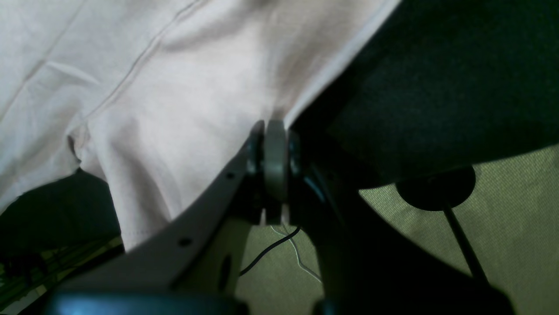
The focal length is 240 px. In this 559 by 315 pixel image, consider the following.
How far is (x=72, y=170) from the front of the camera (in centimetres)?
19.7

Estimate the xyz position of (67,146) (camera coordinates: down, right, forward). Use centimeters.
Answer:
(-0.9, -16.8, 18.7)

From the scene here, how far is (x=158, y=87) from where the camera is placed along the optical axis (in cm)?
14.0

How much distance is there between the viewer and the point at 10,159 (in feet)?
0.804

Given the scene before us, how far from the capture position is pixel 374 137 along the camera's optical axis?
0.346 ft

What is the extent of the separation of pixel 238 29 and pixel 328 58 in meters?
0.044

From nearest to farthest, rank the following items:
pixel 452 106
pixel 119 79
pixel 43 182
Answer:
pixel 452 106
pixel 119 79
pixel 43 182

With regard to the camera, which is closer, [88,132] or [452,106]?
[452,106]

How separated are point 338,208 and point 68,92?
211mm

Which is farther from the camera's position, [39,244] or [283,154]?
[39,244]

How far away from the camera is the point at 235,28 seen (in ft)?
0.356

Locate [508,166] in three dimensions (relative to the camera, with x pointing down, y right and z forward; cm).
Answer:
(2.0, 54.0, 56.1)

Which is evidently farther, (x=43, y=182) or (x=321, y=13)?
(x=43, y=182)

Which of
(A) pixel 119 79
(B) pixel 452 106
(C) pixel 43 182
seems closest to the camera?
(B) pixel 452 106

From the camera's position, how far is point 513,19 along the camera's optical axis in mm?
77

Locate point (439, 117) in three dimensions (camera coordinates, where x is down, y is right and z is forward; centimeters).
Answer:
(-1.6, 6.3, 9.4)

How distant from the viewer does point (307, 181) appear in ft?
0.285

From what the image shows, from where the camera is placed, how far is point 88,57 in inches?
6.16

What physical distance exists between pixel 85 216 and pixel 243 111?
0.669 feet

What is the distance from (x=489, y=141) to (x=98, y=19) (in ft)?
0.691

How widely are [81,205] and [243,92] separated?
0.205 meters

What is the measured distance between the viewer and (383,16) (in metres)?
0.090

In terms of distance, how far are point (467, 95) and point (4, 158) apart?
0.400 meters
